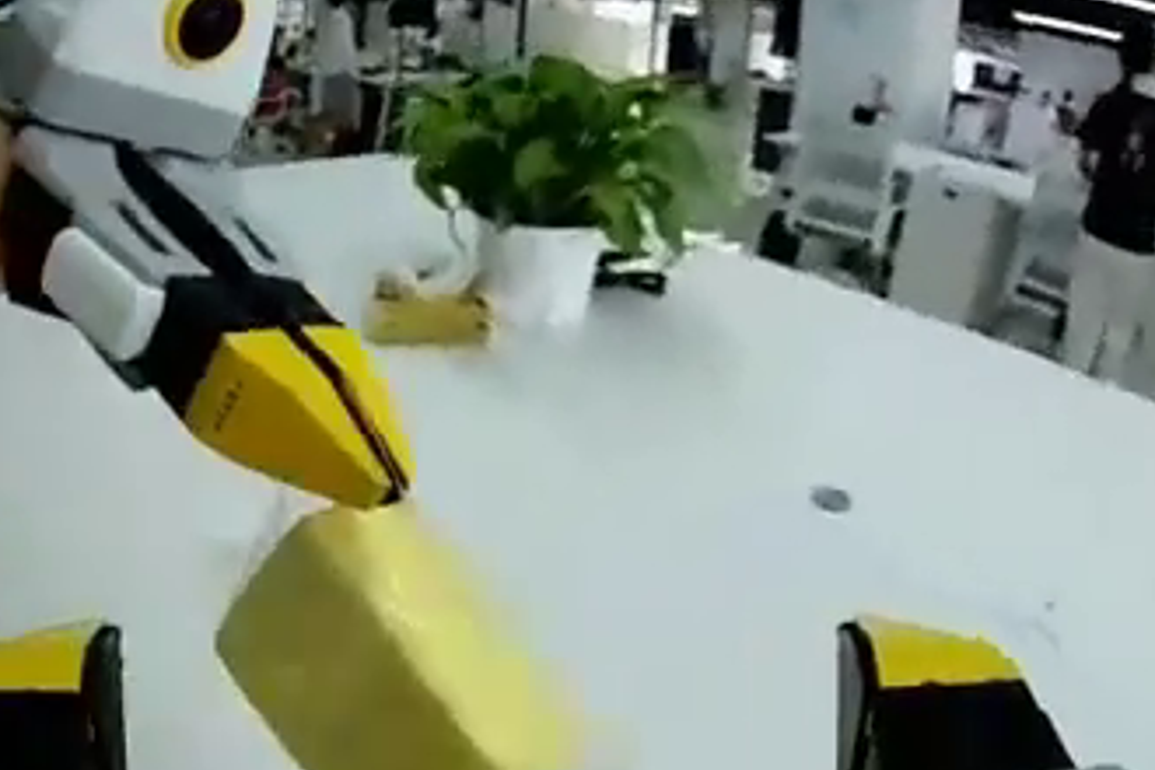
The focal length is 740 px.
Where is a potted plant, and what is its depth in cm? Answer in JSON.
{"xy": [568, 162], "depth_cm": 78.8}
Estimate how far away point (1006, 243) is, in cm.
264.4
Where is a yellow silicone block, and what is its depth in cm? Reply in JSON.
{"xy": [369, 645], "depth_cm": 15.0}
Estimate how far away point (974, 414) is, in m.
0.691
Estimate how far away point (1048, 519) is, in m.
0.499
